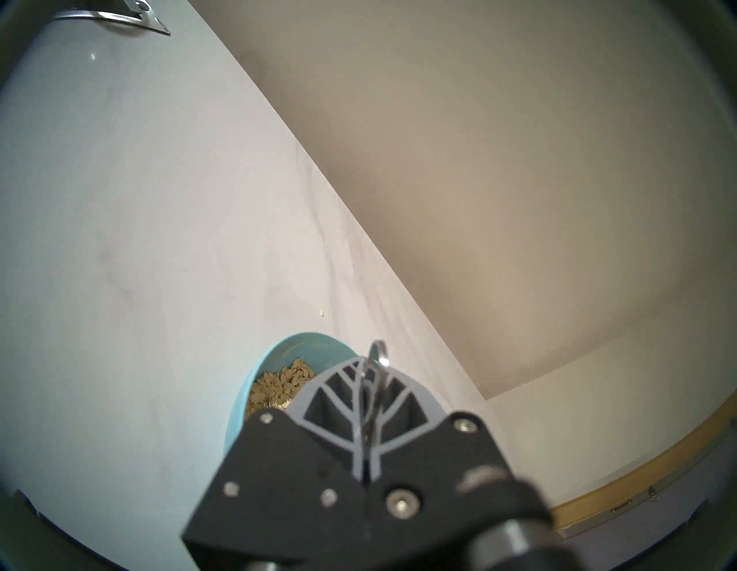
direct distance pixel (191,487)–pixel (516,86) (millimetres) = 1025
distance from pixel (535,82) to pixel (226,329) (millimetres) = 971
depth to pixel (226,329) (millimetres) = 228
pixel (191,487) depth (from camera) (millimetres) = 139
